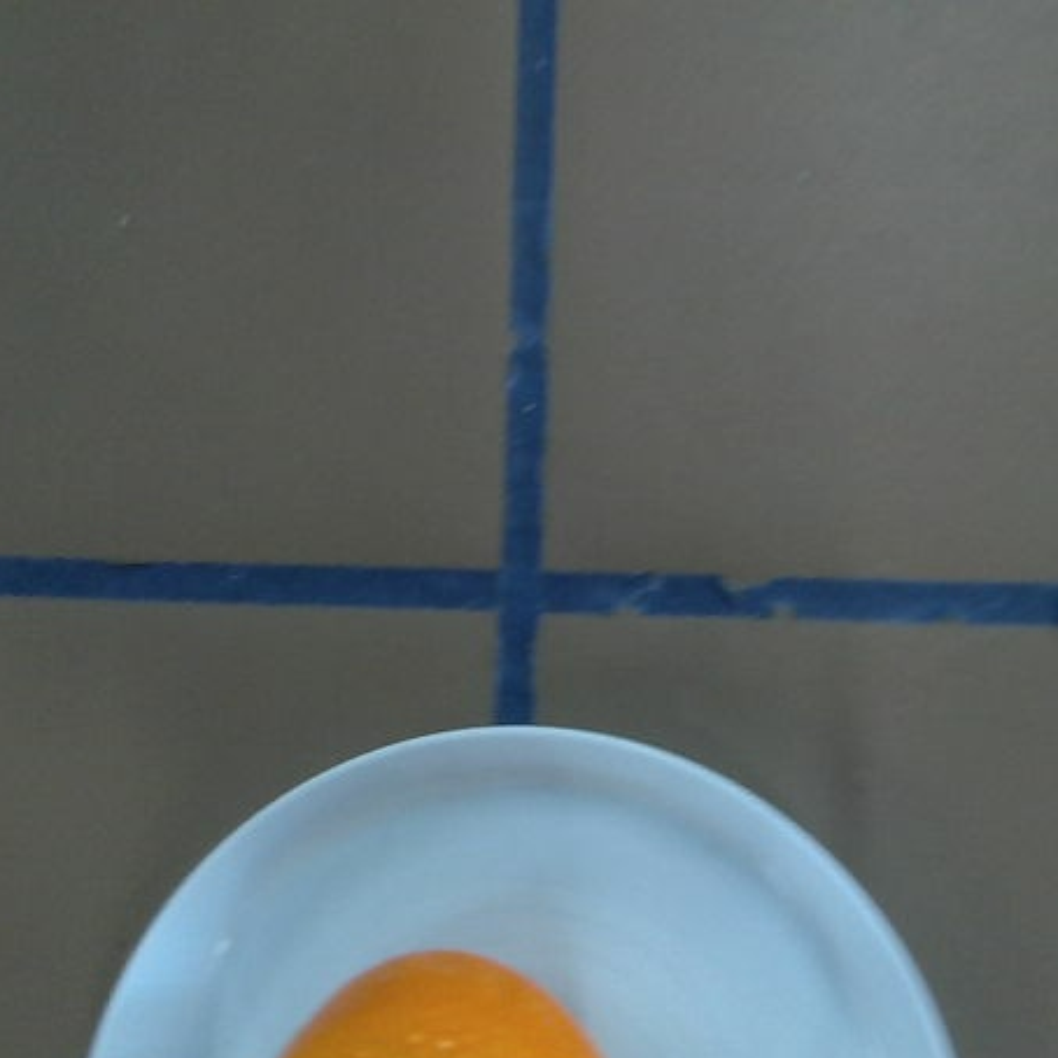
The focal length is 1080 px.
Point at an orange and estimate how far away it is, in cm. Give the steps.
Position in the image: (439, 1035)
Endpoints: (299, 1034), (586, 1034)
Span in the image = 586 - 299 = 287 px
Real span ≈ 5.8 cm
Depth = focal length × real span / span in the image = 1080 × 5.8 / 287 = 21.8 cm
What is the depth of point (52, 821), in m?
0.257
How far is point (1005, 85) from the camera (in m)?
0.261
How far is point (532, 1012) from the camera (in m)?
0.215
